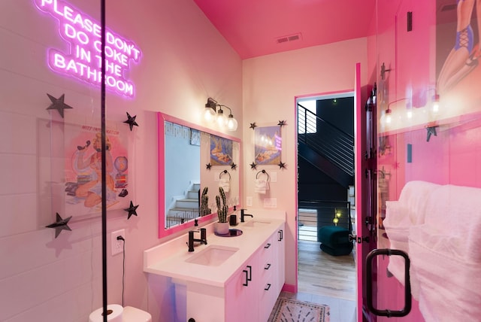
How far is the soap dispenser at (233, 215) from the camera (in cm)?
246.1
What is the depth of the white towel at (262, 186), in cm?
284.0
